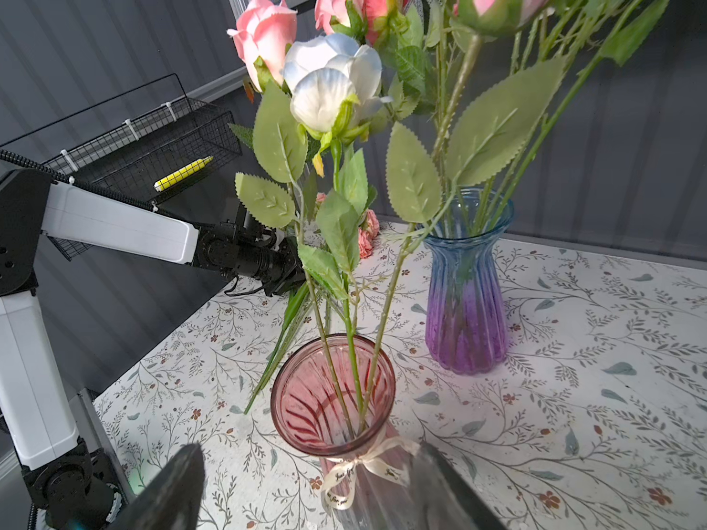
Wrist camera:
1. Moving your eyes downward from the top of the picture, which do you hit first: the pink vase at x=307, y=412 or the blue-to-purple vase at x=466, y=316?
the blue-to-purple vase
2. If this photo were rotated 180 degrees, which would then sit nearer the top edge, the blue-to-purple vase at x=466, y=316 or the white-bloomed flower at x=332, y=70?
the blue-to-purple vase
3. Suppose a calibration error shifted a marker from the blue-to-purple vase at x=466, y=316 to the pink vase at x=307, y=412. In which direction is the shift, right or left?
left
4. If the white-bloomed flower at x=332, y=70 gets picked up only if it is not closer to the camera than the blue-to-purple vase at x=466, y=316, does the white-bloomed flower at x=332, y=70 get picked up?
no
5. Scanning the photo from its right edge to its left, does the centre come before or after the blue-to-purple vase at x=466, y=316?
after
